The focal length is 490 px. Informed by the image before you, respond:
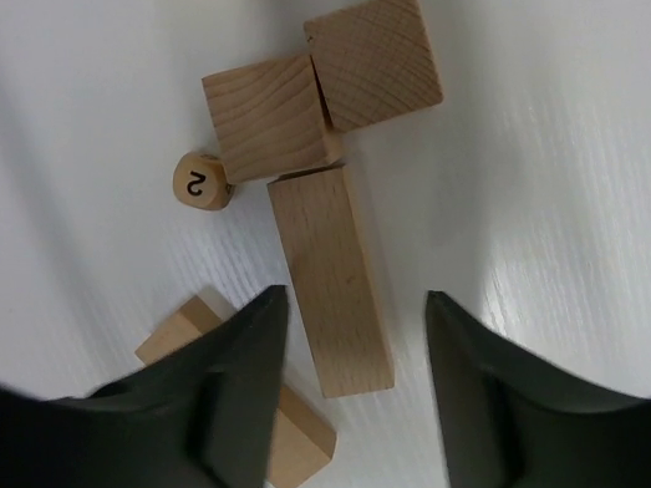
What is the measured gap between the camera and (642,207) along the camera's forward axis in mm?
148

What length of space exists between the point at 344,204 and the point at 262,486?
0.076 m

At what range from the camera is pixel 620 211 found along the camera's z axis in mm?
149

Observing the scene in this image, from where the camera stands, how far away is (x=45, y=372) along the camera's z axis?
194 millimetres

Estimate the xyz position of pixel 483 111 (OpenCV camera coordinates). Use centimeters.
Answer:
(4.9, -4.1, 14.8)

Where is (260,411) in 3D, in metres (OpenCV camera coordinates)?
(-0.015, 0.039, 0.118)

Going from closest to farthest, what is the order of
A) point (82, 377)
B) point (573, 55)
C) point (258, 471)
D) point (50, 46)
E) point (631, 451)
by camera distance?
1. point (631, 451)
2. point (258, 471)
3. point (573, 55)
4. point (50, 46)
5. point (82, 377)

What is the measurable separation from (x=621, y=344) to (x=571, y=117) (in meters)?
0.078

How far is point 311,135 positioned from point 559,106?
7.8 centimetres

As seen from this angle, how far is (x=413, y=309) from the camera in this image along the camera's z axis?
167mm

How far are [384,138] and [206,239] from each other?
0.070 metres

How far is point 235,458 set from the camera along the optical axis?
0.314 ft

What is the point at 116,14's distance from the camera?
15.8cm

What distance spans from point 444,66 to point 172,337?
4.93 inches

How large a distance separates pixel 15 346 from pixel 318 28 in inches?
6.46

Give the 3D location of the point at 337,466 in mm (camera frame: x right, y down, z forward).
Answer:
(5, 84, 186)

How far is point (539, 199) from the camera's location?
5.98 inches

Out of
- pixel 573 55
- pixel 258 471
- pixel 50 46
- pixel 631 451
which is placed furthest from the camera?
pixel 50 46

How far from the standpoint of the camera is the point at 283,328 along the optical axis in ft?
0.488

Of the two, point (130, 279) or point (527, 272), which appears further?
point (130, 279)

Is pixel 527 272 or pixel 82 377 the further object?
pixel 82 377

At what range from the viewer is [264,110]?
0.130 metres
